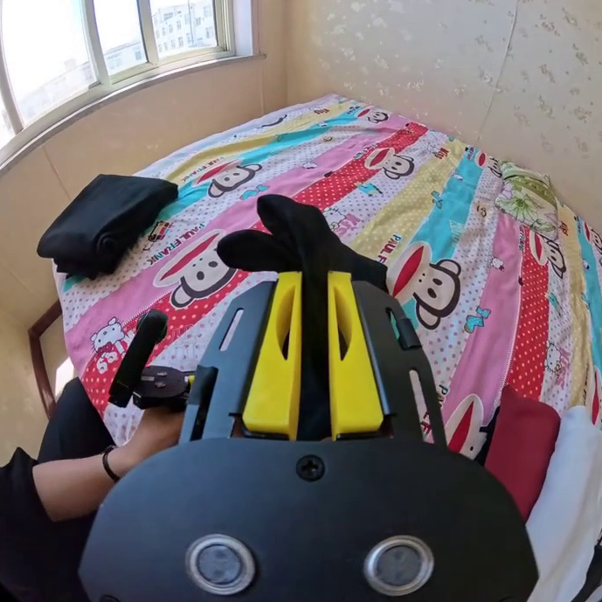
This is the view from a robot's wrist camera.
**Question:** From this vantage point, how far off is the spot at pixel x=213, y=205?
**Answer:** 0.680 meters

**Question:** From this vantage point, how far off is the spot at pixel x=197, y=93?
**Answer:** 1.036 meters

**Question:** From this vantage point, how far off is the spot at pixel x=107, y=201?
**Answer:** 0.553 meters

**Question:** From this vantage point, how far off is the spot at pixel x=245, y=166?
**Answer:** 0.778 meters

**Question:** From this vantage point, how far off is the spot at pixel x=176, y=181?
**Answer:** 0.739 meters

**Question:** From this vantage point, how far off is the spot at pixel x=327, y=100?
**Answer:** 1.201 meters

